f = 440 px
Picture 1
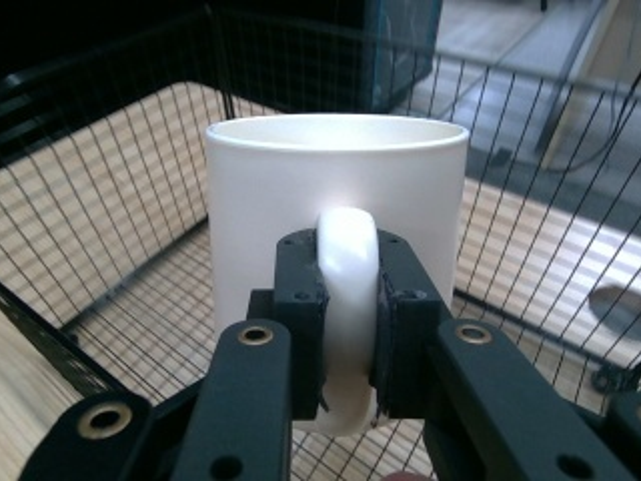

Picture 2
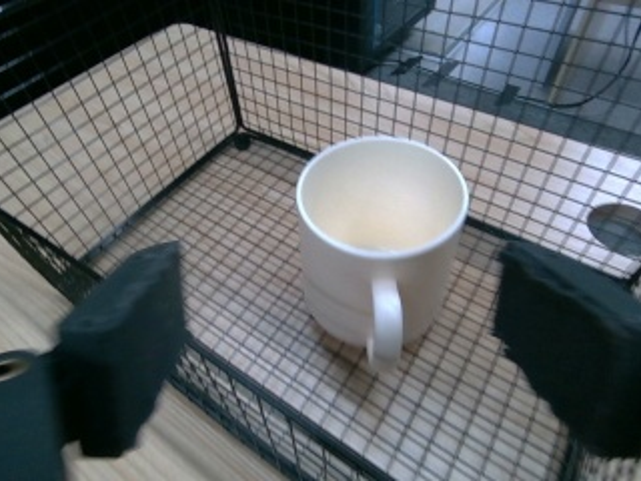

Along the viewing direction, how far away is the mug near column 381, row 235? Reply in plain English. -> It's about 29.5 centimetres away.
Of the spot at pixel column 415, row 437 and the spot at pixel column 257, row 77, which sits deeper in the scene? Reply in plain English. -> I think the spot at pixel column 257, row 77.
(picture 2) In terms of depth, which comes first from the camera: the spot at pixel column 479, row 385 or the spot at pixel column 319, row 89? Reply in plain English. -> The spot at pixel column 479, row 385.
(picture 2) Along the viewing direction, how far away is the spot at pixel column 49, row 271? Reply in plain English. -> The depth is 24.7 centimetres.
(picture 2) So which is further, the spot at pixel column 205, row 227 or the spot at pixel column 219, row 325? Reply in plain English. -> The spot at pixel column 205, row 227 is the farther one.
